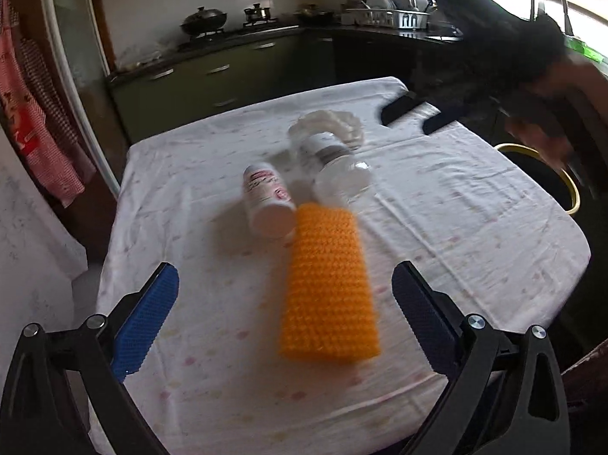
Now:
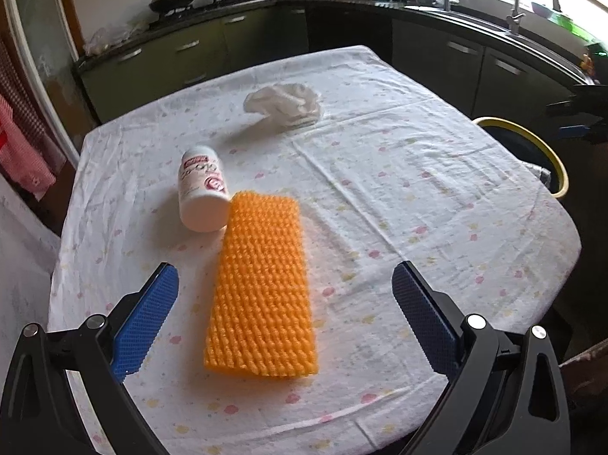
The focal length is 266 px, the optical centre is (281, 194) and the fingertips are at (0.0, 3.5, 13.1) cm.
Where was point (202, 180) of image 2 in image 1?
[272, 191]
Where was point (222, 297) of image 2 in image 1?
[296, 291]
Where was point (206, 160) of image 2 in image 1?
[271, 174]
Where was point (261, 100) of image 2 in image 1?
[310, 123]
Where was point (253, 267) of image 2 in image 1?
[322, 266]
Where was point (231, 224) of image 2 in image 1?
[300, 230]
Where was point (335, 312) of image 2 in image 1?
[389, 306]
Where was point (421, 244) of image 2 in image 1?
[456, 251]
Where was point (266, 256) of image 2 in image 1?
[332, 257]
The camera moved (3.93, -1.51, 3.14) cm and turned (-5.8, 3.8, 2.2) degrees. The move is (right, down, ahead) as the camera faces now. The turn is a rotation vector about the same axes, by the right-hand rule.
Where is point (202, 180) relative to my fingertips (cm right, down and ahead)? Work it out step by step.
Same point in image 1: (272, 191)
Lens distortion: small
Corrected for the turn = (272, 191) rotated by (5.8, -3.8, -2.2) degrees = (254, 165)
Disparity in x = 254 - 202 = 52 px
Pixels from centre = 254 - 281 = -27 px
Depth = (focal length * move right - pixels from centre * move ahead) / disparity = (266 * 3.93 - (-27) * 3.14) / 52 = (1045.38 - (-84.78)) / 52 = 1130.16 / 52 = 21.7 cm
Right of the camera: about -6.6 cm
Down from the camera: about -1.2 cm
Offset = (right, down, depth) - fingertips = (-6.6, -1.2, 21.7) - (0.0, 3.5, 13.1) = (-6.6, -4.7, 8.6) cm
Would the fingertips close on that exact spot? no
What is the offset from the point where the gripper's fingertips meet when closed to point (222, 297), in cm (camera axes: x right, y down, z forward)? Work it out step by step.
Same point in image 1: (296, 291)
Lens distortion: too large to triangulate
Depth: about 15.9 cm
Right of the camera: about -3.8 cm
Down from the camera: about 6.7 cm
Offset = (right, down, depth) - fingertips = (-3.8, 6.7, 15.9) - (0.0, 3.5, 13.1) = (-3.8, 3.2, 2.8) cm
Would the fingertips close on that exact spot? no
